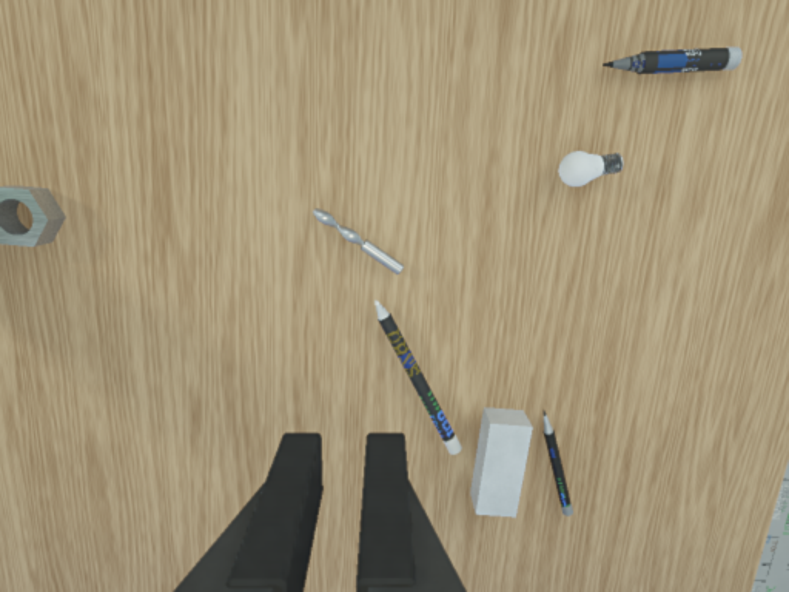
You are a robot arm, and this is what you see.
Measured along the approach axis, the fingertips are short of the pen at (557, 467) by eleven inches.
Depth-wise, along the approach, the drill bit lies in front of the fingers by eleven inches.
To be in line with the marker at (680, 60), the fingertips should slide eight inches right.
The gripper is lined up with the nut once it moves nine inches left and one inch up.
Taken left-right from the claw, the block is located four inches right.
Measured at the fingertips, my distance to the bulb is twelve inches.
In the plane perpendicular to the gripper's axis, the tool must move to align with the pen at (557, 467) by six inches right and seven inches down.
